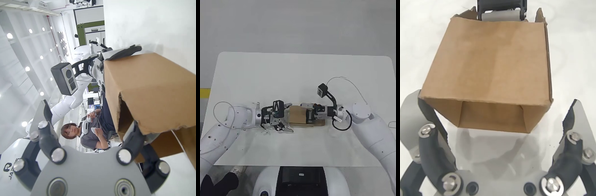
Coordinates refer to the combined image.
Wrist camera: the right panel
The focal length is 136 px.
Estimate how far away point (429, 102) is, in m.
0.09
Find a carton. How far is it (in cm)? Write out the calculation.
Position in the image: (490, 66)
Edge pixels: (429, 69), (549, 79)
Size in the image = √((549 − 429)² + (79 − 69)²) = 120 px
True size ≈ 8.5 cm
Distance from the camera = focal length × true size / size in the image = 136 × 8.5 / 120 = 9.6 cm
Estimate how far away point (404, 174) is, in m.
0.07
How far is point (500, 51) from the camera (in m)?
0.10
